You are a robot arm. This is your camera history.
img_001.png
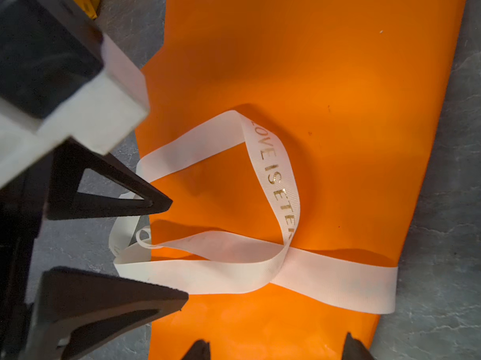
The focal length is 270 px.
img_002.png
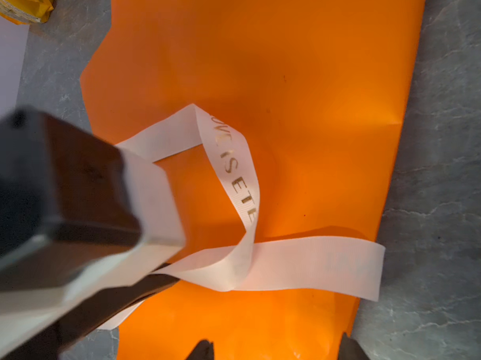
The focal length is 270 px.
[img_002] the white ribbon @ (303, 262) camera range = 6 in
